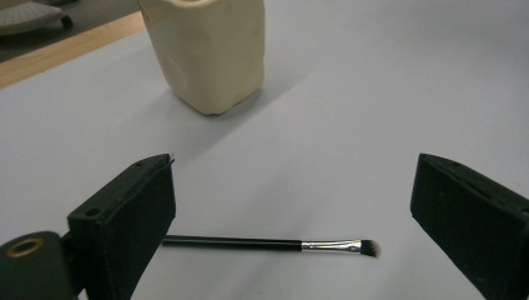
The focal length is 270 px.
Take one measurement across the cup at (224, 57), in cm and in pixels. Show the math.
Physical span ≈ 9.4 cm
Edge pixels: (157, 57), (263, 57)
Apparent span = 263 − 157 = 106 px
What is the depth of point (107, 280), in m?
0.061
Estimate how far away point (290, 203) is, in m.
0.205
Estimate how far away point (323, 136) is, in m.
0.246
